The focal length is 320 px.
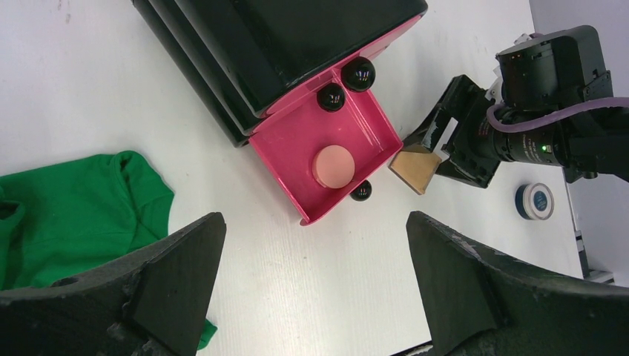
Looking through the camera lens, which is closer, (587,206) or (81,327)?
(81,327)

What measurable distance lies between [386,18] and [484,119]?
182mm

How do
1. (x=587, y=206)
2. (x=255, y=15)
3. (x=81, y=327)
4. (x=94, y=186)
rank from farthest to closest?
(x=587, y=206), (x=94, y=186), (x=255, y=15), (x=81, y=327)

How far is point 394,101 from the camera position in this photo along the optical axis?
479 mm

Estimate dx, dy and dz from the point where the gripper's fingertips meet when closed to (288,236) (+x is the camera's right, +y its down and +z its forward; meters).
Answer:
(-0.035, 0.052, 0.244)

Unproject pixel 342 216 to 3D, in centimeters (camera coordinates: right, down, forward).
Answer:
(3.0, 5.0, 42.3)

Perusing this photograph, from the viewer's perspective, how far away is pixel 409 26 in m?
0.295

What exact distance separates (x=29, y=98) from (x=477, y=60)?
2.055ft

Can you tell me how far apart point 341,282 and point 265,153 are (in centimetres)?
18.9

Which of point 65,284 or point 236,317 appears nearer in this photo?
point 65,284

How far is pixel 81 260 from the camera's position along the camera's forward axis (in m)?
0.301

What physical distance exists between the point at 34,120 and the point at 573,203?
89.2 centimetres

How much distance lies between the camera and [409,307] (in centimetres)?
44.5

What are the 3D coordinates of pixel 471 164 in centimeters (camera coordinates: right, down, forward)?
(18.6, -1.8, 39.2)

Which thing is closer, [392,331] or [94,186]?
[94,186]

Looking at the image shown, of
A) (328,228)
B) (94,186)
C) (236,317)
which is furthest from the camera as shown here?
(328,228)

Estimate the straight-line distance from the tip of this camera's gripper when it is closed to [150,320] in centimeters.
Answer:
8.0

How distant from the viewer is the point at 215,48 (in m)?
0.236

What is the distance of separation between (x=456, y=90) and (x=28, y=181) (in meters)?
0.454

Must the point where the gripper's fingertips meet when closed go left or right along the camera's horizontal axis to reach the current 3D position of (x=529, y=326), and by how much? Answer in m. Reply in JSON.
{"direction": "right", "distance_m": 0.044}

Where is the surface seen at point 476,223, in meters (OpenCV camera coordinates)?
(0.252, 0.071, 0.511)

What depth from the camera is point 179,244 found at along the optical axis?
102 mm

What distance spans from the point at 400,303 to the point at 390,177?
17.5 centimetres

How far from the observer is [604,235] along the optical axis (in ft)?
2.087

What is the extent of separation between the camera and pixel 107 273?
80 millimetres

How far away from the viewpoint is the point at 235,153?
14.97 inches

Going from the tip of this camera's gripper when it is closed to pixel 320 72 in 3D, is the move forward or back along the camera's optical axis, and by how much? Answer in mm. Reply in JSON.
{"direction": "forward", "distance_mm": 86}
